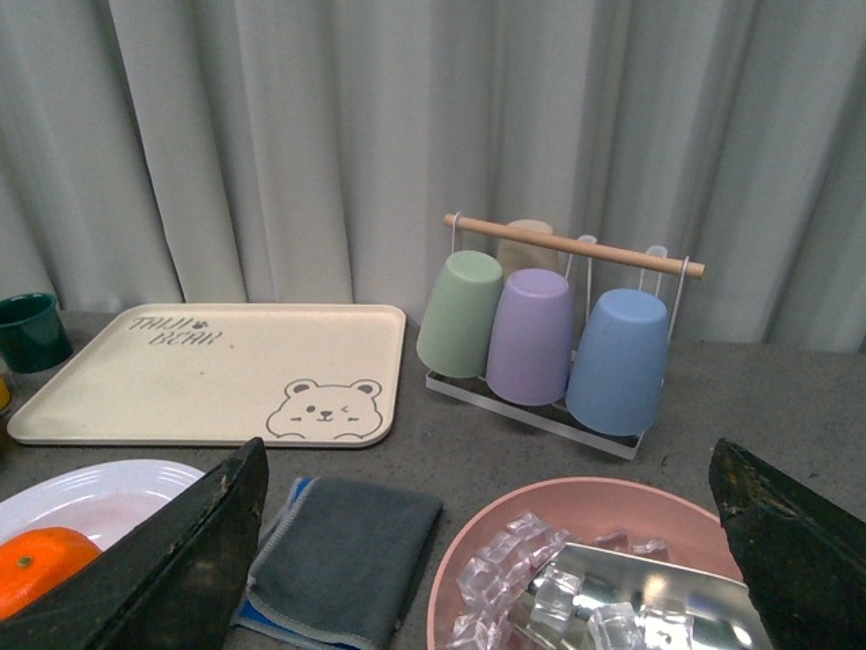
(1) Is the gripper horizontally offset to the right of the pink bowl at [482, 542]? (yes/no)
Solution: No
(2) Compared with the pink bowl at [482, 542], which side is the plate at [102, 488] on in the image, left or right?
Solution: left
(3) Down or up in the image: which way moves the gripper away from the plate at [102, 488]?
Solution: up
